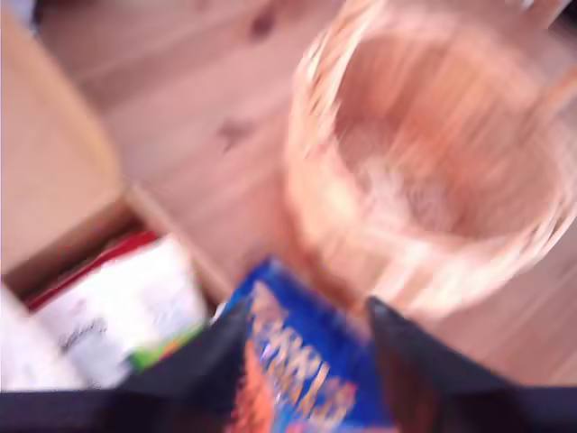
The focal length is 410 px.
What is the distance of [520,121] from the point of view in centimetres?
30.0

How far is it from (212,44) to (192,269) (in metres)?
0.26

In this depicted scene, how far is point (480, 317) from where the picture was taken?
0.35 m

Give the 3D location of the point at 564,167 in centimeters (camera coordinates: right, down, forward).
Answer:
(17.6, -3.5, 26.6)

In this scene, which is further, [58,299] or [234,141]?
[234,141]

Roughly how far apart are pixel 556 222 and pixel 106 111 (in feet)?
1.23

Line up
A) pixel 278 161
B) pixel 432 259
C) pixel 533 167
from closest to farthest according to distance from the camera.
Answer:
pixel 432 259, pixel 533 167, pixel 278 161

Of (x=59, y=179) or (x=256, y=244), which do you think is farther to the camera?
(x=256, y=244)

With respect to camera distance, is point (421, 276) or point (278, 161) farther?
point (278, 161)

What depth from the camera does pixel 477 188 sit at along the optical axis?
0.35 m

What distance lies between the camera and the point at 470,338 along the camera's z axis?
1.114 feet

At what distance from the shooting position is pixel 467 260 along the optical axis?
23.4 centimetres

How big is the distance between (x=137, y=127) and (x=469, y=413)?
378 mm

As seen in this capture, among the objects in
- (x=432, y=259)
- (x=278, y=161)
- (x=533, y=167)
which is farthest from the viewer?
(x=278, y=161)

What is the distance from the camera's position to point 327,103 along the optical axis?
10.17 inches

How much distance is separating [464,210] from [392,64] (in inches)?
5.63

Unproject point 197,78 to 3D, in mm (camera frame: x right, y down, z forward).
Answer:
(-98, -145, 413)

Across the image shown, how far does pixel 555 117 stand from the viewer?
0.939 feet

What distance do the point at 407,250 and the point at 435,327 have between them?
141mm

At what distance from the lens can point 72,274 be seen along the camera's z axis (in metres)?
0.29

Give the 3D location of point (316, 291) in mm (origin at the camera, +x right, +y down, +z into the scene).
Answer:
(19, 59, 340)

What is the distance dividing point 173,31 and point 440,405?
454 mm

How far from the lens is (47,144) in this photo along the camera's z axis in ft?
0.89
